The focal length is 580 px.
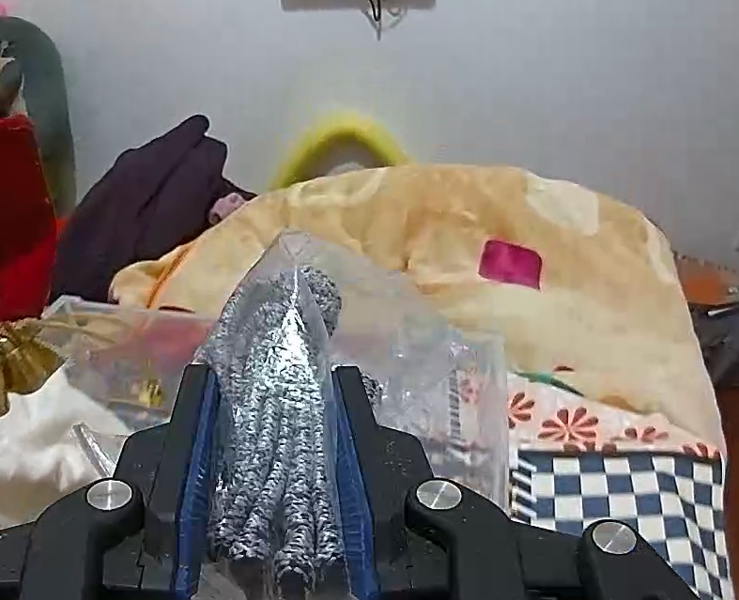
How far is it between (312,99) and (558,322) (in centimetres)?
113.2

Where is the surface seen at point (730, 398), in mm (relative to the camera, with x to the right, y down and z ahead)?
(956, 274, 1296)

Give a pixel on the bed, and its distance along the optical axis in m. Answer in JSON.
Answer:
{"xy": [611, 469], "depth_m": 0.292}

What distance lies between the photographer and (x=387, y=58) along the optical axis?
146.1cm

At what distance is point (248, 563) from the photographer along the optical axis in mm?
96

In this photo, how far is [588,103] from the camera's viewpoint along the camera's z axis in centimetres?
144.2

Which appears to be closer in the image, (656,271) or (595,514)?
(595,514)

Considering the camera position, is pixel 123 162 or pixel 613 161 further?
pixel 613 161

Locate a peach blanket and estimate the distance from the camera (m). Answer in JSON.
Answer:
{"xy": [517, 234], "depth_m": 0.781}

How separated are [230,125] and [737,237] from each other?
5.277 ft

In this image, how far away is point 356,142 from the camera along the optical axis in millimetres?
1567

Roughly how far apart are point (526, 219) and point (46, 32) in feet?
5.263

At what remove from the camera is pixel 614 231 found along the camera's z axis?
79.2cm

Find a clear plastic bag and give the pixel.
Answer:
[405, 365]

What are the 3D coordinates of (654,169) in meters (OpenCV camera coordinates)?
(0.833, -0.347, 1.501)

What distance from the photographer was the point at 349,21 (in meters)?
1.420

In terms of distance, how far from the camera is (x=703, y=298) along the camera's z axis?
1315mm

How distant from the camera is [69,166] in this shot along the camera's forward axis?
1.693 meters

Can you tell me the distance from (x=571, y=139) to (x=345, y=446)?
1.574 metres

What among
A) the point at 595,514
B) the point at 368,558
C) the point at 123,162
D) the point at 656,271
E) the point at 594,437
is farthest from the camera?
the point at 123,162
